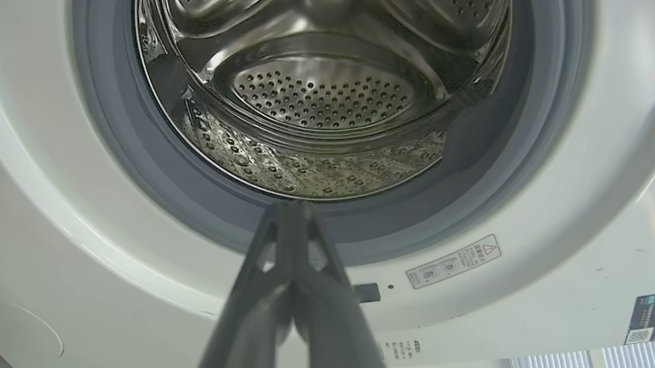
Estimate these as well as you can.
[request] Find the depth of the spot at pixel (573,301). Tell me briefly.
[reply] Estimated at 38.4 centimetres.
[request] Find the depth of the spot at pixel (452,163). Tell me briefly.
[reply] Estimated at 38.9 centimetres.
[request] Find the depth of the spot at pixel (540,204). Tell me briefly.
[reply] Estimated at 35.3 centimetres.
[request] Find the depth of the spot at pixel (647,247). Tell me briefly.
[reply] Estimated at 35.0 centimetres.
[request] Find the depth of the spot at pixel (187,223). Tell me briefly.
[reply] Estimated at 38.3 centimetres.
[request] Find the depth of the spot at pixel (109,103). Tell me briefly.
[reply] Estimated at 32.5 centimetres.
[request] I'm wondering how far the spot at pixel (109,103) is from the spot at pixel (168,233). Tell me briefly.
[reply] 13.0 centimetres
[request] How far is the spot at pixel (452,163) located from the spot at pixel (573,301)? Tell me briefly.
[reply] I get 15.6 centimetres.
